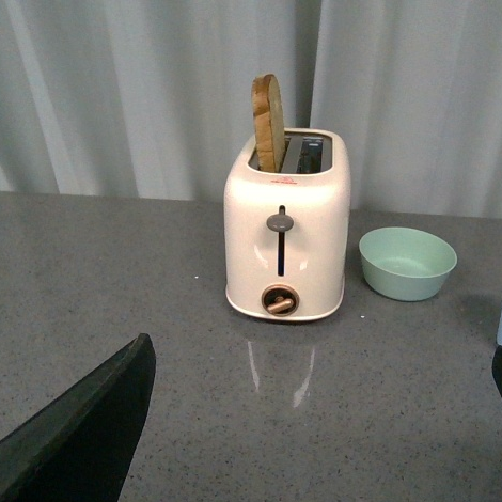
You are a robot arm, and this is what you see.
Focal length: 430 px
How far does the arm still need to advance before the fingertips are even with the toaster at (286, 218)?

The approach-axis offset between the TCP and the toaster at (286, 218) is 27.4 centimeters.

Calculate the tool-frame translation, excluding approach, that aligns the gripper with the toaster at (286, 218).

The in-plane displacement from the gripper axis to the toaster at (286, 218) amounts to 0.5 centimeters left and 8.8 centimeters down.

